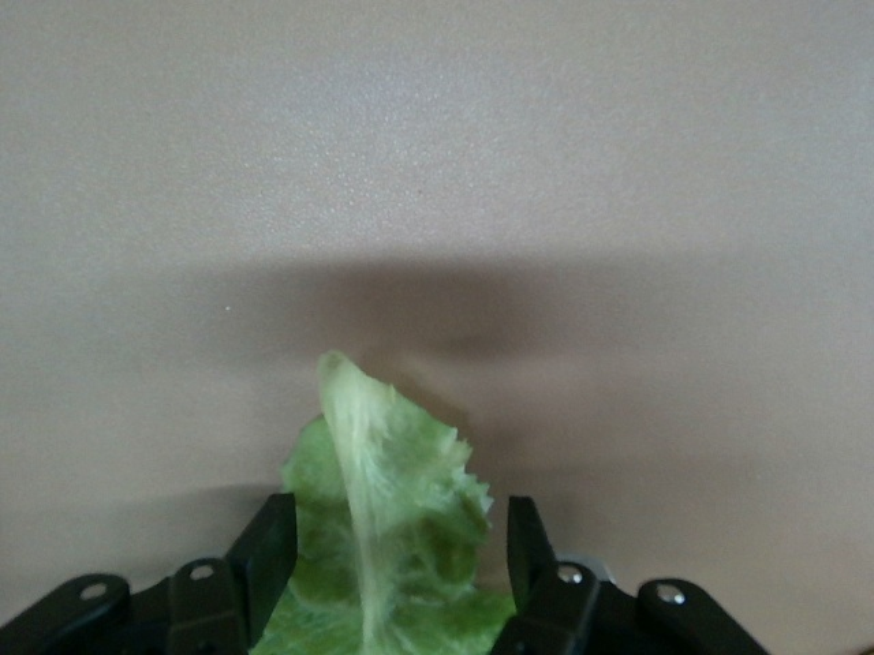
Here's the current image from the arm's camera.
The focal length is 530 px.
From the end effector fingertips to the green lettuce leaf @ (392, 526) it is 0.017 meters.
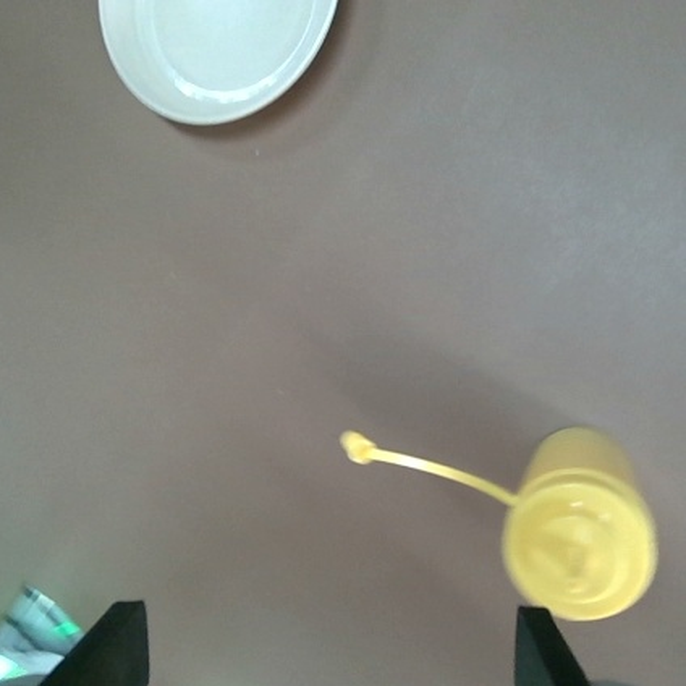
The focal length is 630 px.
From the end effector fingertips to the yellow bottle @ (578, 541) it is 0.131 meters.
